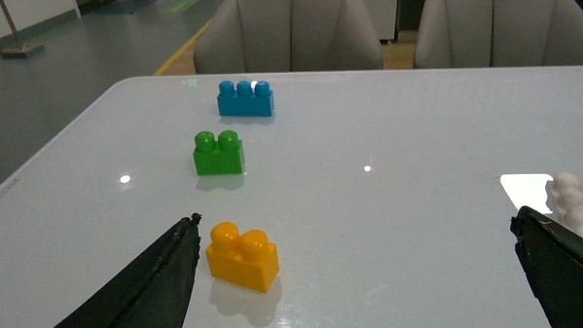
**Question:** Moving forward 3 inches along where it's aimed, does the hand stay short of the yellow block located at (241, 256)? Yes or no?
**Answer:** yes

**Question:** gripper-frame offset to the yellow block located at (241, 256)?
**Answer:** left by 2.9 inches, then down by 8.6 inches, then forward by 7.2 inches

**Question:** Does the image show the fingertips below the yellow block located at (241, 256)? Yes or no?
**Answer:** no

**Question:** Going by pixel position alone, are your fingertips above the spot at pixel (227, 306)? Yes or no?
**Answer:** yes

